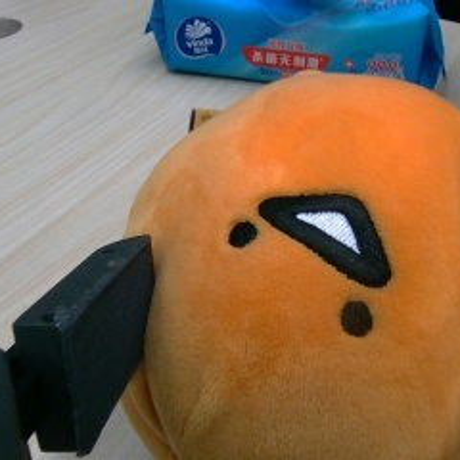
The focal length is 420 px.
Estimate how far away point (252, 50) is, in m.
0.288
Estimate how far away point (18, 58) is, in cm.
32.5
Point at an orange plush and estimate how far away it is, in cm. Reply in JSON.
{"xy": [324, 207], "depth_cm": 7.9}
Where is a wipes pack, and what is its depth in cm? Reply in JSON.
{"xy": [259, 41], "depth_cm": 28.3}
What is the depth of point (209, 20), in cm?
28.0
